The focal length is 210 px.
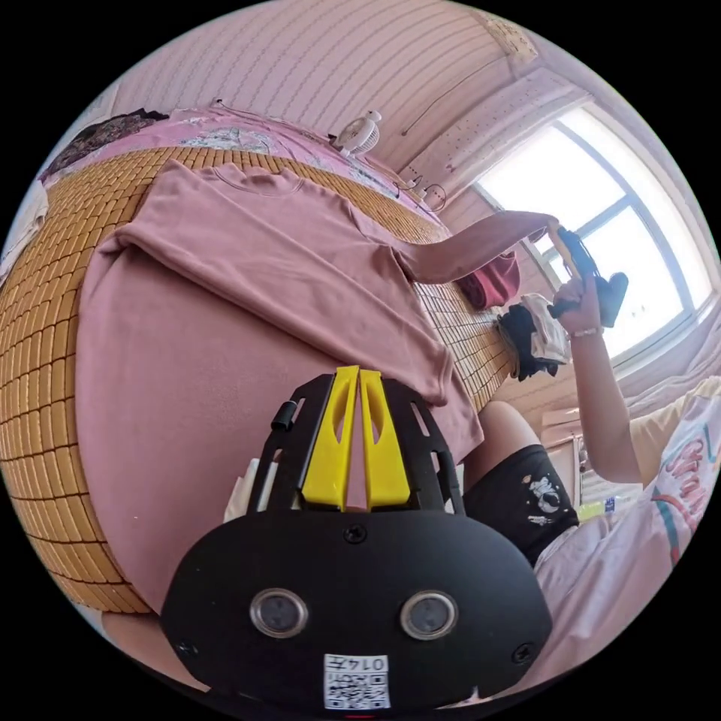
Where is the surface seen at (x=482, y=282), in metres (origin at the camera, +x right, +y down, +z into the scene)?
(0.385, -0.275, 0.592)

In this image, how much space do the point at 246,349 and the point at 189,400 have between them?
0.068 m

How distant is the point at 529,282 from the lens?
3.891 feet

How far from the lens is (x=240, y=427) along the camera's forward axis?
14.9 centimetres

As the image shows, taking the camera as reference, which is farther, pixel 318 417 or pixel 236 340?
pixel 236 340

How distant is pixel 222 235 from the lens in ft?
0.653

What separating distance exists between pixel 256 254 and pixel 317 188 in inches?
11.14

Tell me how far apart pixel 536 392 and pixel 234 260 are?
6.228 ft

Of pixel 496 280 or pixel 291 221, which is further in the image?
pixel 496 280

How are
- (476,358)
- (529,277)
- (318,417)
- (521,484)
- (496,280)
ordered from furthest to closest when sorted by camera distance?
(529,277) > (496,280) > (476,358) > (521,484) > (318,417)

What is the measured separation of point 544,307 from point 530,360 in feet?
0.638

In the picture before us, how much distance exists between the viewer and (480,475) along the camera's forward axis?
331mm

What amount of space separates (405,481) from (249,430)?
13.8 cm

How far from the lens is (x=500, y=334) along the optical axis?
69.2 centimetres

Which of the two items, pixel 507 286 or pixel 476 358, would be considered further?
pixel 507 286

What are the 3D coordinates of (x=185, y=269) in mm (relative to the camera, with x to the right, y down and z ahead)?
(-182, -98, 154)

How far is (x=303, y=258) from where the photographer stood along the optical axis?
26.3 cm

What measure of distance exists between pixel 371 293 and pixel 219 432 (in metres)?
0.270

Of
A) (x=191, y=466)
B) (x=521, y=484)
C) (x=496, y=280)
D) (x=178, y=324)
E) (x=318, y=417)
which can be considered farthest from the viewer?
(x=496, y=280)

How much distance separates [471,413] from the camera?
1.097ft

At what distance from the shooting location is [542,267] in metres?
1.110

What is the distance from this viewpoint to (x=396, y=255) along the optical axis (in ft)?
1.248

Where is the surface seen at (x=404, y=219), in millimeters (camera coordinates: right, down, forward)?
(145, -530, 646)
